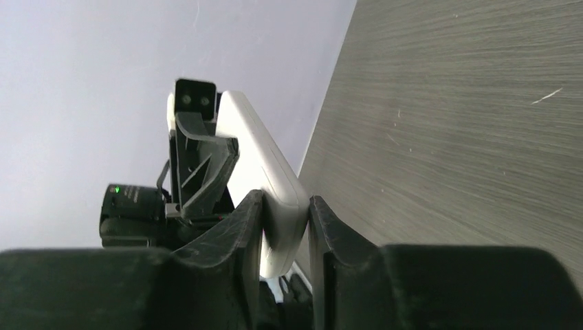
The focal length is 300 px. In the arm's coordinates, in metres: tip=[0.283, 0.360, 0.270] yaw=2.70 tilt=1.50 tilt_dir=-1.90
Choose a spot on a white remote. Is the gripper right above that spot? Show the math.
White remote: at (261, 158)
Where the gripper would land: (539, 262)
Error right in the picture ≈ 0.002 m
Error up in the picture ≈ 0.017 m
Picture right, in the arm's axes = (cos(yaw), sin(yaw)) = (cos(2.70), sin(2.70)) = (-0.904, 0.427)
Picture up, in the arm's axes = (-sin(yaw), cos(yaw)) = (-0.427, -0.904)
Move = error right * picture right + error up * picture up = 0.002 * (-0.904, 0.427) + 0.017 * (-0.427, -0.904) = (-0.009, -0.015) m
Goal = tip + move = (0.283, 0.360) + (-0.009, -0.015) = (0.274, 0.345) m
Length of the move = sqrt((-0.009)^2 + (-0.015)^2) = 0.017 m
Lined up (within 0.02 m)? 0.017 < 0.02, so yes
